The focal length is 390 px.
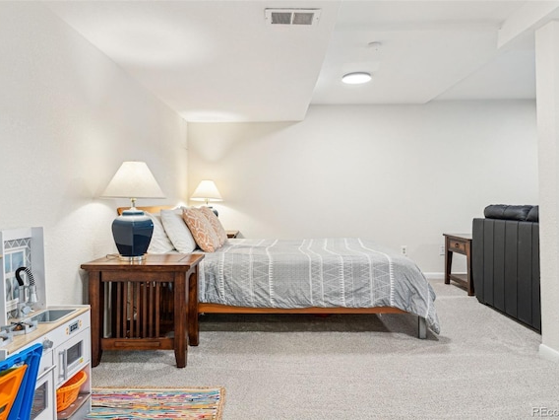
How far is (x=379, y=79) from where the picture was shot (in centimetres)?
431

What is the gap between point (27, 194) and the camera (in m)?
2.04

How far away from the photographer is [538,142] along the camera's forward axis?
2702mm

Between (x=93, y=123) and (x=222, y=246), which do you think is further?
(x=222, y=246)

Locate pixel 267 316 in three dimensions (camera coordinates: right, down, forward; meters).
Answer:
(-0.11, 0.99, 3.60)

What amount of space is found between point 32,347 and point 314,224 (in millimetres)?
4479

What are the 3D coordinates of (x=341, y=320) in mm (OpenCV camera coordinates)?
(562, 996, 3485)

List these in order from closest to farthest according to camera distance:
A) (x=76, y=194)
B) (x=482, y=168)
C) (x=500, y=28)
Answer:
(x=76, y=194) < (x=500, y=28) < (x=482, y=168)

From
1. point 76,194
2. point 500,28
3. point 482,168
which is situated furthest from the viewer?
point 482,168

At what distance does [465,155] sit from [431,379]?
398 cm

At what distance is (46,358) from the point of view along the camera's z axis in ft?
5.12

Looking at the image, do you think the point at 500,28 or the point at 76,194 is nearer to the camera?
the point at 76,194

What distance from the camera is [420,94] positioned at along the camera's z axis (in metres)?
4.88

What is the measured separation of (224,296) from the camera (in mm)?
3015

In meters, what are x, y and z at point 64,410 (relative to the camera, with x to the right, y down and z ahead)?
(-0.97, 0.91, 1.76)

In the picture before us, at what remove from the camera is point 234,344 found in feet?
9.58

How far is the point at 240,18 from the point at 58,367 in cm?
209

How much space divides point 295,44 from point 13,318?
2360 millimetres

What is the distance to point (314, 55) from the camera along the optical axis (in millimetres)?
2951

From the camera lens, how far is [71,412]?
1.76 metres

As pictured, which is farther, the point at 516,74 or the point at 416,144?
the point at 416,144

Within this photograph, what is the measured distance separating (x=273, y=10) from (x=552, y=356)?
9.21 ft

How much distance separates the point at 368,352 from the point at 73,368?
6.10ft
